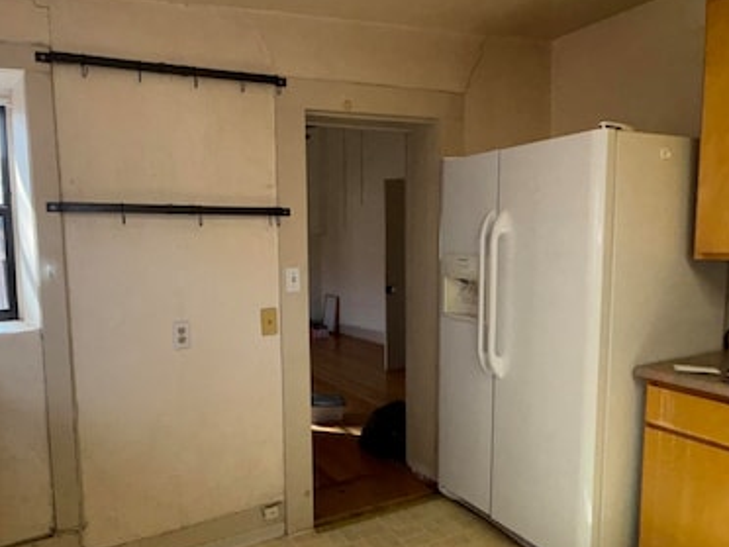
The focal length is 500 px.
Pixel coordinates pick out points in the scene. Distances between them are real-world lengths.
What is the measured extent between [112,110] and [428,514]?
8.35 ft

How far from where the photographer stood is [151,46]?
2.06 meters

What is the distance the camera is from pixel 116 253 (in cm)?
200

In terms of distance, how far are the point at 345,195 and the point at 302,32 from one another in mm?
5067

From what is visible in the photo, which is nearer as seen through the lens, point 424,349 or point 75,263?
point 75,263

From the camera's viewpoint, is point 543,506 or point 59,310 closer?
point 59,310

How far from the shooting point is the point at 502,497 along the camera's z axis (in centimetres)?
257

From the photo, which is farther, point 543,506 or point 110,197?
point 543,506

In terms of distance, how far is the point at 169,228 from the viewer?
6.94 ft

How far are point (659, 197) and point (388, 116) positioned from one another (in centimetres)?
123

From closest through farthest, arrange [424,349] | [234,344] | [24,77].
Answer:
[24,77] < [234,344] < [424,349]

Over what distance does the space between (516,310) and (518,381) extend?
0.32m

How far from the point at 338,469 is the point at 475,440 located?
0.99 m

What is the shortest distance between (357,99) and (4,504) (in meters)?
2.44

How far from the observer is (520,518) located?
2487 mm

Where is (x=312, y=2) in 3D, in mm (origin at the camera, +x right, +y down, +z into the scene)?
(-259, -1210, 2296)

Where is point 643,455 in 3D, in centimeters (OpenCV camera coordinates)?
(109, 75, 230)

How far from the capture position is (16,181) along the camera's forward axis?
6.51 ft

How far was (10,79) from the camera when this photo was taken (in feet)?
6.07

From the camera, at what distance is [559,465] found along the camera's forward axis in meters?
2.31

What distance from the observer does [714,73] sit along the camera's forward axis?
2.22 metres

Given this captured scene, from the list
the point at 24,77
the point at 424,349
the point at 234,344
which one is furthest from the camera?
the point at 424,349

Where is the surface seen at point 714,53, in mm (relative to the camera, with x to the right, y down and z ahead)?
(1258, -814, 2213)
